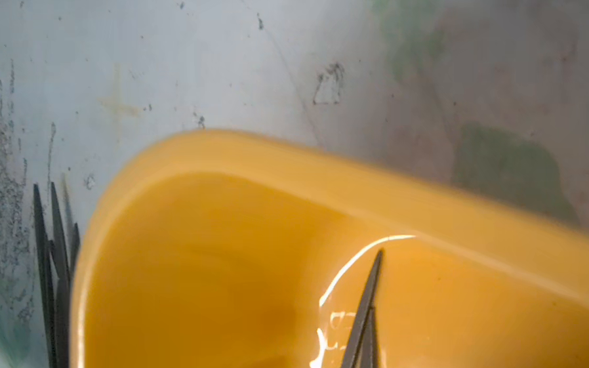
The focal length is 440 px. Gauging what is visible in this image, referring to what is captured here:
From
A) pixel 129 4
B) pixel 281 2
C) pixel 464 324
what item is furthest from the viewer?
pixel 129 4

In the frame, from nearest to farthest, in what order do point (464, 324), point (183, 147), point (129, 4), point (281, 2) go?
point (183, 147), point (464, 324), point (281, 2), point (129, 4)

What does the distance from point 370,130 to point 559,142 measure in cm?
5.2

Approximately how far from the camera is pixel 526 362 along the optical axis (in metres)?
0.09

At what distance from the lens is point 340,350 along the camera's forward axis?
13.0 cm

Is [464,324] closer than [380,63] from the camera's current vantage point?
Yes

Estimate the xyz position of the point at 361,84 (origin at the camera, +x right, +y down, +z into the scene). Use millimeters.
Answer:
(20, -25, 132)

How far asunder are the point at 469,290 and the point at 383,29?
0.227ft

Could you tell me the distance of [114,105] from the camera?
219mm

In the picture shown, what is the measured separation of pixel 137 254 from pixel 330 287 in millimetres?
54

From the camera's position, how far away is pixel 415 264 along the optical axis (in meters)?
0.11

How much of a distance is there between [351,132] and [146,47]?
0.10 metres

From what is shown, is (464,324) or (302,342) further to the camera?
(302,342)

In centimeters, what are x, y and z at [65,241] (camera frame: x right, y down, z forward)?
(-11.5, 3.1, 26.0)

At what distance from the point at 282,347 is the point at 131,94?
12.3 cm

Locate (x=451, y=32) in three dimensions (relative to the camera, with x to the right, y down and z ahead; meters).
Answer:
(0.040, -0.035, 0.113)

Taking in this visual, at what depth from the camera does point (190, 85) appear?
0.18m

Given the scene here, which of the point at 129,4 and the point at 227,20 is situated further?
the point at 129,4

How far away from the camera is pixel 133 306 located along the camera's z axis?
0.344 ft

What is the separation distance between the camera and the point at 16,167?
289 millimetres

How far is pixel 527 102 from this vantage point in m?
0.10

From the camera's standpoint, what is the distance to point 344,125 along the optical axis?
136 mm
